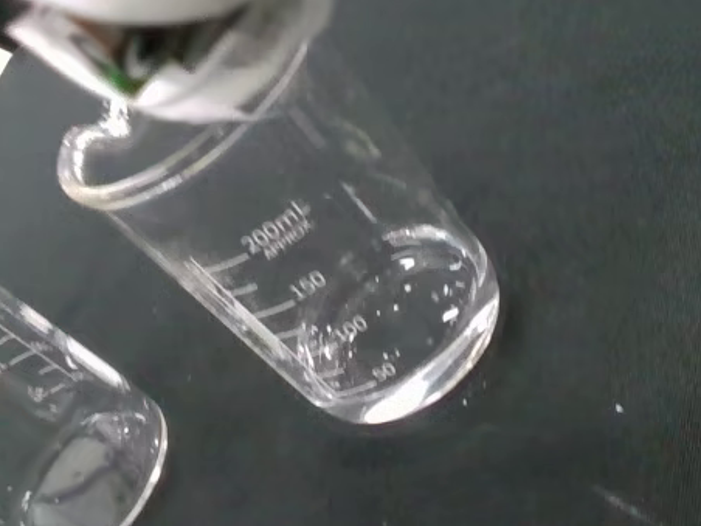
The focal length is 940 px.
Measure how much further back the point at <5, 396> is relative to the point at <219, 137>.
6.8 cm
Camera-to-point at <304, 273> range?
21.0 cm
I'd like to know which is nearer the camera: the point at <619, 452> or the point at <481, 382>.
the point at <619, 452>
Is it more than 80 cm from the camera to the point at <64, 84>?
no
Distance of the point at <64, 84> relative to the point at <5, 396>?
33.1 cm
